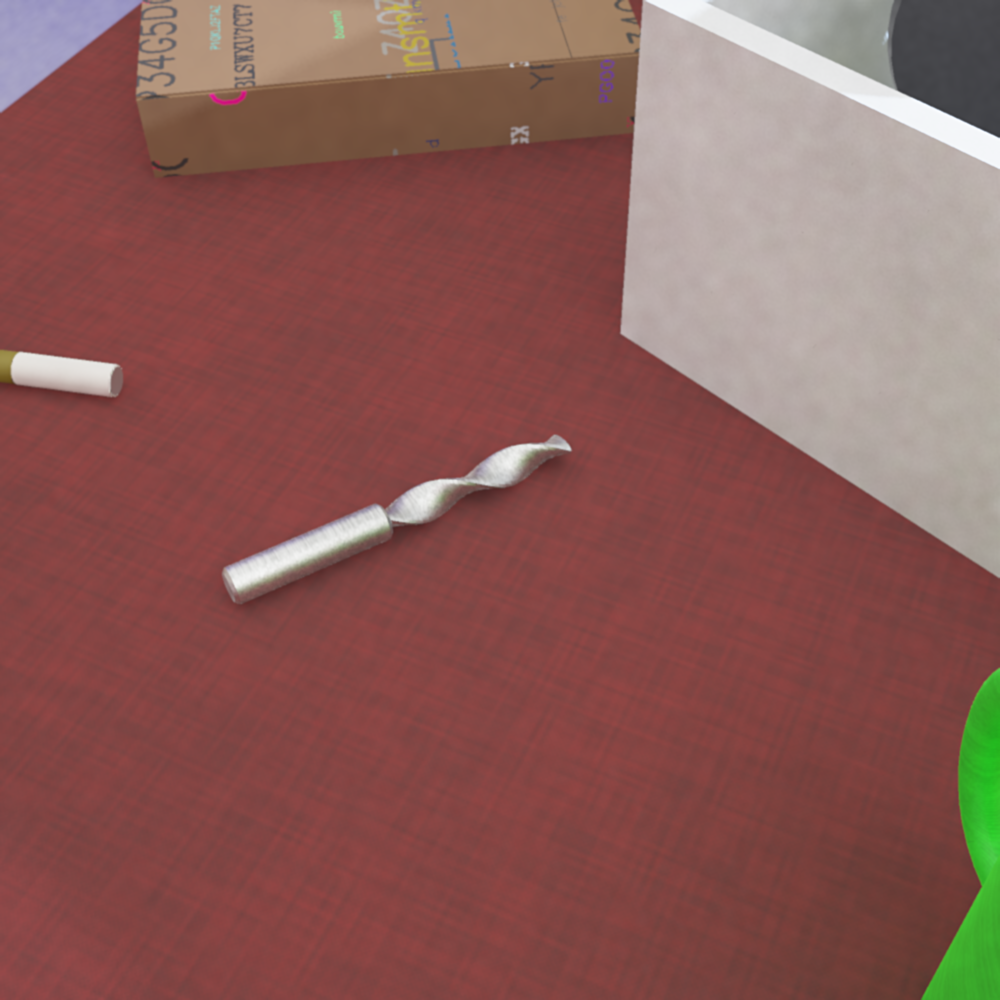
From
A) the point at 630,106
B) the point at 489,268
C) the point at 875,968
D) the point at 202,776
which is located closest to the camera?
the point at 875,968

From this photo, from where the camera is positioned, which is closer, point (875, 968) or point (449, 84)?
point (875, 968)

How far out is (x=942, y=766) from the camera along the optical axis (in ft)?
1.14

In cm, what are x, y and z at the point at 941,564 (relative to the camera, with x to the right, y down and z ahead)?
(12.7, 1.9, 39.3)

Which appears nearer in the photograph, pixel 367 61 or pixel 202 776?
pixel 202 776

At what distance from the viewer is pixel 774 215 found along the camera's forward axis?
1.243 feet

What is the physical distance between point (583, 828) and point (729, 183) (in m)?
0.18

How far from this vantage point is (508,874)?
33.0cm

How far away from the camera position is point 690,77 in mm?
375

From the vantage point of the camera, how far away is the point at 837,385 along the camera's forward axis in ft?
1.30

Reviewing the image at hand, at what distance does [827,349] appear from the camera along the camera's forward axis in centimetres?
39.2

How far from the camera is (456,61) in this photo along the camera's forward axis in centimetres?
51.4

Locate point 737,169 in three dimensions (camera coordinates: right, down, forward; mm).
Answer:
(66, -92, 380)

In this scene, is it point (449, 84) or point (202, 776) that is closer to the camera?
point (202, 776)

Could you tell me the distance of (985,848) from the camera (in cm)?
30.1

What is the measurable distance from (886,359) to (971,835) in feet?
0.44

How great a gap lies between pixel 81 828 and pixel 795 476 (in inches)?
8.93

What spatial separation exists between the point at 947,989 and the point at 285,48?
411 millimetres

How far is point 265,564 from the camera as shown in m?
0.38

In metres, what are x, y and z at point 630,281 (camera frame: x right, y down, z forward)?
(0.042, -0.071, 0.443)

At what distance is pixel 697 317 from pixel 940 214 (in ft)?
0.34

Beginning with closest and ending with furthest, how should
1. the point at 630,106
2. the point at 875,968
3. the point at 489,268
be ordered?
1. the point at 875,968
2. the point at 489,268
3. the point at 630,106

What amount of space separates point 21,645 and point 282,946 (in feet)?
0.39
